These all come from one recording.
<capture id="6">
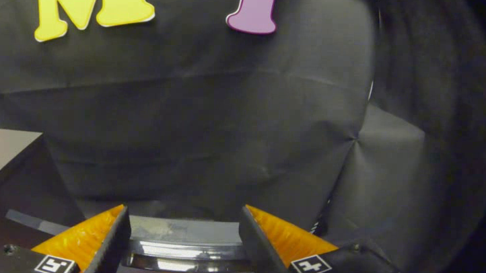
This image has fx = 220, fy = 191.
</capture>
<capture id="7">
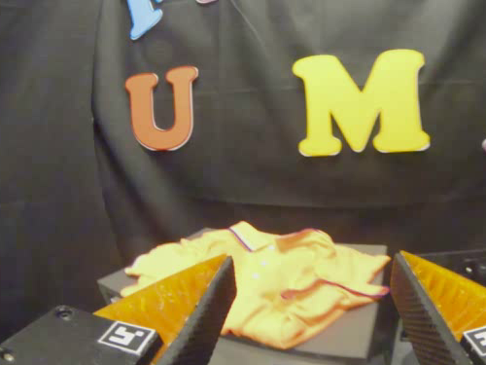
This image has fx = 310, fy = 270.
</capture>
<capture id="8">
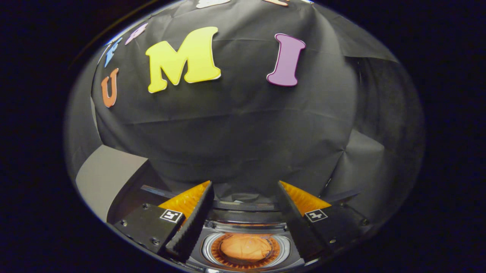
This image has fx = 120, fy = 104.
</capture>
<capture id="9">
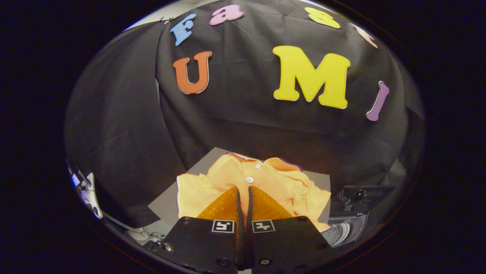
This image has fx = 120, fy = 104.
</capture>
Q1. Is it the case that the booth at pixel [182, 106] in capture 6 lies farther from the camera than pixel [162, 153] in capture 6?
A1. no

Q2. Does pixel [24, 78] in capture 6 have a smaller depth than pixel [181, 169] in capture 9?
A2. yes

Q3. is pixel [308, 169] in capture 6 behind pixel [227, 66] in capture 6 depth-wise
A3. yes

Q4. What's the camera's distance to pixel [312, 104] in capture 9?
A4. around 0.490 metres

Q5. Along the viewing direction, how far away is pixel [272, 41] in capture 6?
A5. around 0.540 metres

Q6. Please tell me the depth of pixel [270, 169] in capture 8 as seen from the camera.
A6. around 0.726 metres

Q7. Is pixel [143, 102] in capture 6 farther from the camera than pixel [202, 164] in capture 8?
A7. no

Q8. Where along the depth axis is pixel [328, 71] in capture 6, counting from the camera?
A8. around 0.538 metres

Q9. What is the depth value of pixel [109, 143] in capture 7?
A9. around 1.102 metres

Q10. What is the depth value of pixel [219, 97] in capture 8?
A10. around 0.468 metres

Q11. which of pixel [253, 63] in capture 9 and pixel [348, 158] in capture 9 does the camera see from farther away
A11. pixel [348, 158] in capture 9

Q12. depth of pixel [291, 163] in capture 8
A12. around 0.644 metres

